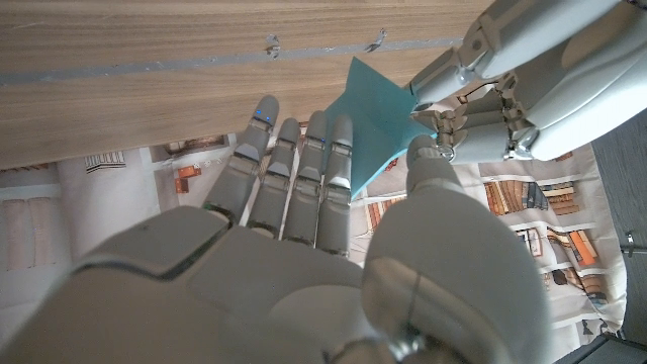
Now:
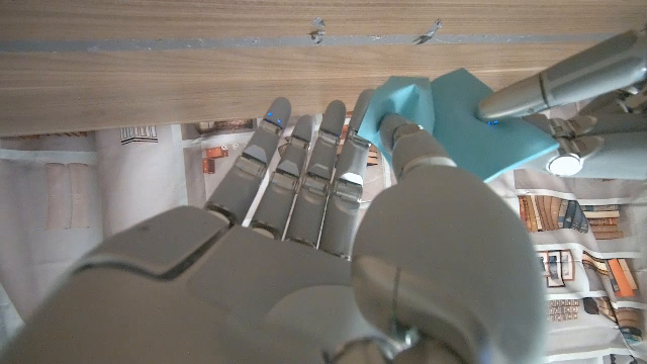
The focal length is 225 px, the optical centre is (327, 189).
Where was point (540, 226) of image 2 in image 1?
[507, 209]
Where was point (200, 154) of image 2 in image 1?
[172, 175]
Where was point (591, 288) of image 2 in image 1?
[558, 261]
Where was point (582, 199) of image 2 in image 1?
[540, 180]
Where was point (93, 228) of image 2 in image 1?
[60, 262]
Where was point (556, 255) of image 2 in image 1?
[524, 234]
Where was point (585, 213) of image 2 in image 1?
[545, 193]
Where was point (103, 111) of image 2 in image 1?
[64, 141]
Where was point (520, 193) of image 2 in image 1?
[485, 180]
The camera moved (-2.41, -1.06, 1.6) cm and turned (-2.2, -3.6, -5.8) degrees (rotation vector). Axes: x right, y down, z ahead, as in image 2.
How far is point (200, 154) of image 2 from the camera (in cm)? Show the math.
Same point in image 1: (172, 175)
Lens distortion: small
With the camera's turn undone = (172, 175) rotated by (2.2, 3.6, 5.8) degrees = (194, 153)
Disparity in x = 194 - 200 = -6 px, too small to triangulate
Estimated depth ~ 52.7 cm
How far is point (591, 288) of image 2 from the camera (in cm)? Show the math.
Same point in image 1: (558, 261)
Lens distortion: small, but non-square pixels can throw off triangulation
Estimated depth ~ 70.3 cm
